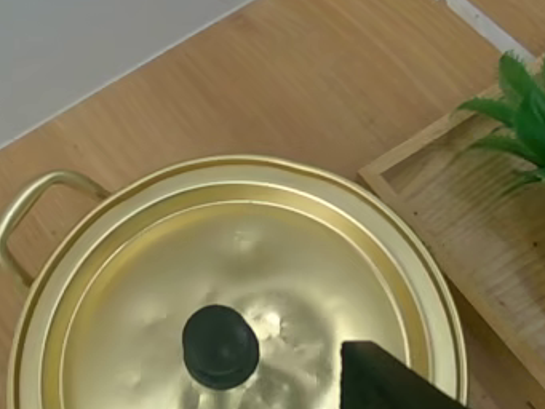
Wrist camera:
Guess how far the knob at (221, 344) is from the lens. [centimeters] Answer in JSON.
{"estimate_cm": 20.7}
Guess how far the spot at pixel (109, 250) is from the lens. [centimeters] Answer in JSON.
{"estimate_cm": 25.4}
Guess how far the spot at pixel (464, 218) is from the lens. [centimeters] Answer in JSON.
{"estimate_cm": 31.9}
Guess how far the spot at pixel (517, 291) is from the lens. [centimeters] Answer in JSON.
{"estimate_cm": 30.1}
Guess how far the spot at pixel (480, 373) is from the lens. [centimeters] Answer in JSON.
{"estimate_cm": 29.3}
